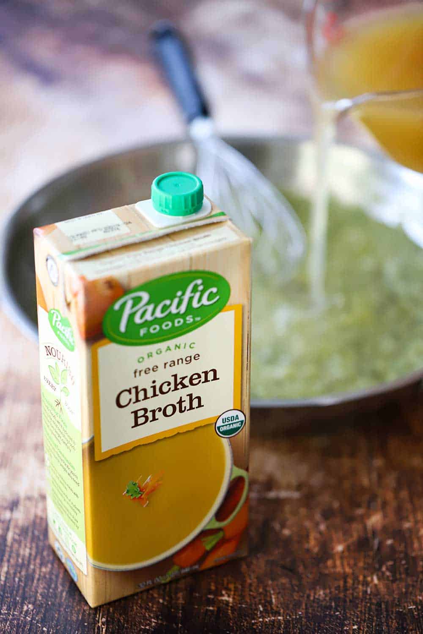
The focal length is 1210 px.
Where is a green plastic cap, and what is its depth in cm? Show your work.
Position in the image: (177, 193)
Edge pixels: (152, 192), (204, 195)
Size in the image = √((204 − 152)² + (195 − 192)²) = 52 px
Actual size ≈ 2.5 cm
Distance = focal length × actual size ÷ size in the image = 1210 × 2.5 ÷ 52 = 58.2 cm
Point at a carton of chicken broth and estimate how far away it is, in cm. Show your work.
Position in the image: (145, 388)
Edge pixels: (142, 588), (161, 176)
Size in the image = √((161 − 142)² + (588 − 176)²) = 412 px
Actual size ≈ 20.5 cm
Distance = focal length × actual size ÷ size in the image = 1210 × 20.5 ÷ 412 = 60.2 cm
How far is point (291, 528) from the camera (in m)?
0.71
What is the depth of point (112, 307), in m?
0.56
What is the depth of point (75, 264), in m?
0.56
